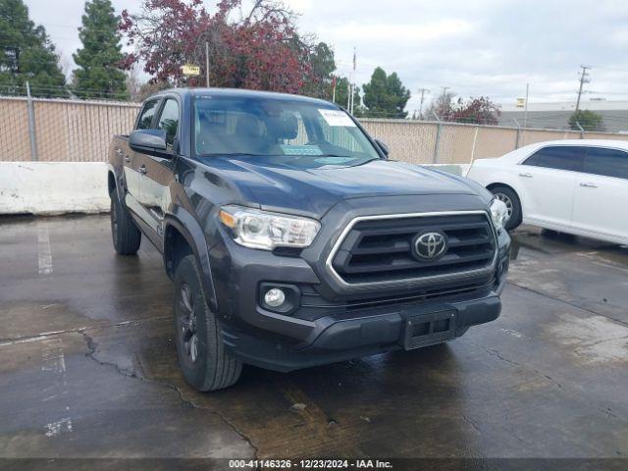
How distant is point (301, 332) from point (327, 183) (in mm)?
871

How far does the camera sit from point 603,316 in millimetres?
5176

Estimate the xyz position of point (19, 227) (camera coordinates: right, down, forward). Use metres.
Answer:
(-4.52, -0.13, 8.28)

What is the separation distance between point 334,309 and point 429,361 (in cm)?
158

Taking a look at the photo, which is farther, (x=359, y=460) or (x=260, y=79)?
(x=260, y=79)

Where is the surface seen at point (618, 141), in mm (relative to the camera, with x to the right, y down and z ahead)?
(4401, -1354, 7809)

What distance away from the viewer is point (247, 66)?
43.8 feet

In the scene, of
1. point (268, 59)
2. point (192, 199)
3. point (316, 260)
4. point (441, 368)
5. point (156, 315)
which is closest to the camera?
point (316, 260)

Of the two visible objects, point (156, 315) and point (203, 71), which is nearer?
point (156, 315)

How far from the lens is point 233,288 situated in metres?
2.74

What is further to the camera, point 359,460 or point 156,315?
point 156,315

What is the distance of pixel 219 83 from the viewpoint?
1352 centimetres

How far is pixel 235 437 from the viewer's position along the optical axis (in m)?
2.99

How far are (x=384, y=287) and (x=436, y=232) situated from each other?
1.44 feet

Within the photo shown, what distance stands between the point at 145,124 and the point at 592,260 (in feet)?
19.8

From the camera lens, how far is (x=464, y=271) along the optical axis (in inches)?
124

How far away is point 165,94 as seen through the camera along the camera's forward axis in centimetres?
491

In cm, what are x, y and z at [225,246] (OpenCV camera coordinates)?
(-46, 6, 280)

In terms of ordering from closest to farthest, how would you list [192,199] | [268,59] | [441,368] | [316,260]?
[316,260] < [192,199] < [441,368] < [268,59]

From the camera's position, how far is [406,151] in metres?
14.4

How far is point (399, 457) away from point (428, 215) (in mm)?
1299

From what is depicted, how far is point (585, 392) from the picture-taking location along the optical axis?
3.65 m

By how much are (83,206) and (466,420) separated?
8.11 metres
